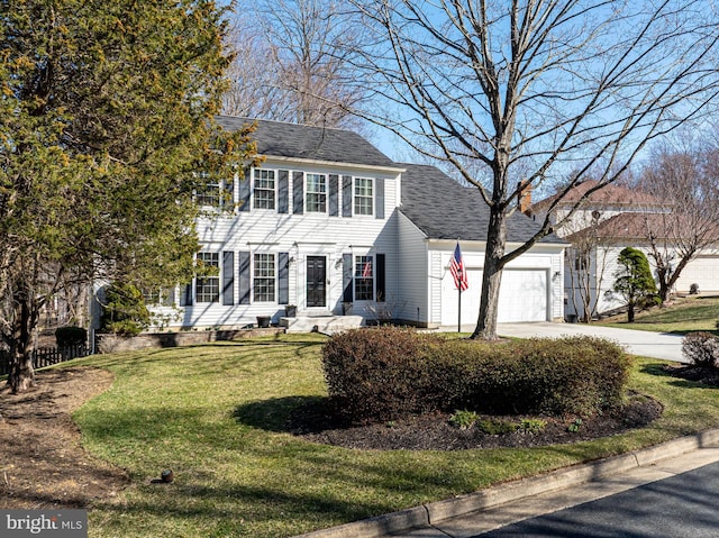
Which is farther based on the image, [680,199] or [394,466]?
[680,199]

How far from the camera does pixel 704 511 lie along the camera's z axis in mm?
4586

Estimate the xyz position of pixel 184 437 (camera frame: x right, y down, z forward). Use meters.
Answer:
(-2.16, 2.08, 6.55)

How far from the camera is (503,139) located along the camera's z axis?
36.2ft

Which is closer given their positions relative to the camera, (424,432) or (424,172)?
(424,432)

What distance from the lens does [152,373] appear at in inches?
420

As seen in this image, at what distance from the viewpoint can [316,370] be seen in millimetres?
10711

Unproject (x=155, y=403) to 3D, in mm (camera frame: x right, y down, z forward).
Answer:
(-3199, 2115, 8328)

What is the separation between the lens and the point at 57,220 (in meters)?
6.28

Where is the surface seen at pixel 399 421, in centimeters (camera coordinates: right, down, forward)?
(49, 189, 655)

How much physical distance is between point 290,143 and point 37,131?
13738 millimetres

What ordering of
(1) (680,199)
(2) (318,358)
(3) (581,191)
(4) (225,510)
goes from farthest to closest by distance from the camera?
1. (3) (581,191)
2. (1) (680,199)
3. (2) (318,358)
4. (4) (225,510)

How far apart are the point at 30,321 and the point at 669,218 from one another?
24.8m

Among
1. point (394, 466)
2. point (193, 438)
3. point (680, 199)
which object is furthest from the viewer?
point (680, 199)

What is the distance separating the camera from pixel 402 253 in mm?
19828

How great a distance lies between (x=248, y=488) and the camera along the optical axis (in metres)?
4.88

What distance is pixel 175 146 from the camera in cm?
736

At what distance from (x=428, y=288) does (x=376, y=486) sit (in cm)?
1379

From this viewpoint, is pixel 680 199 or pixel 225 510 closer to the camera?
pixel 225 510

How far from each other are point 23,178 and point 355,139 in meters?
16.4

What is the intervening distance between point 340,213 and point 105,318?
27.9ft

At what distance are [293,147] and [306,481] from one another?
50.8ft

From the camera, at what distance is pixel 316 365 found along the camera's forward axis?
438 inches
